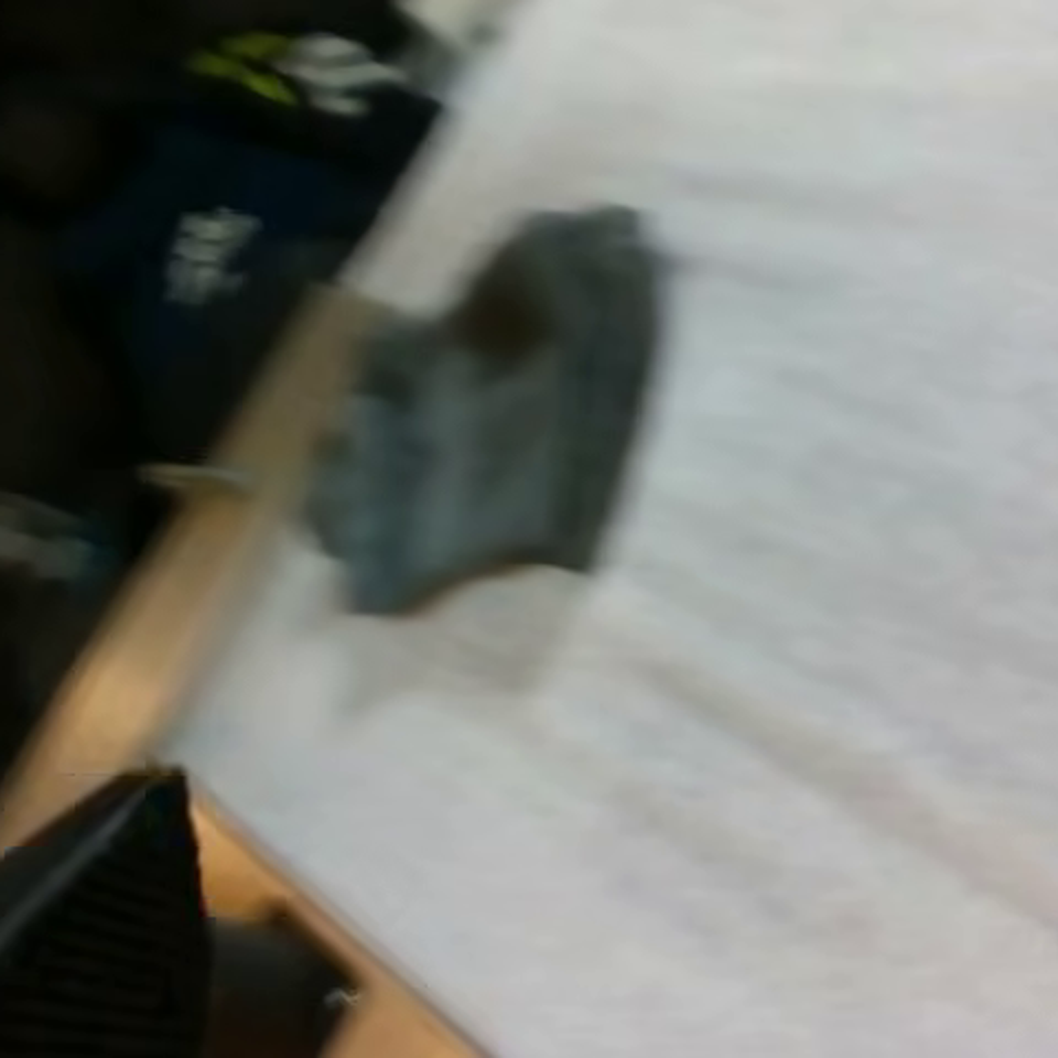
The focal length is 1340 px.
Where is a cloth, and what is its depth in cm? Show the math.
Location: (492, 413)
Edges: (436, 588), (542, 217)
Size in the image = sqrt((542 - 436)^2 + (588 - 217)^2) = 386 px
True size: about 17.0 cm
Distance from the camera = focal length * true size / size in the image = 1340 * 17.0 / 386 = 59.0 cm
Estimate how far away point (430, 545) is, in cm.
56.8
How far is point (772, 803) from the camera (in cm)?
42.7
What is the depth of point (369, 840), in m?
0.542
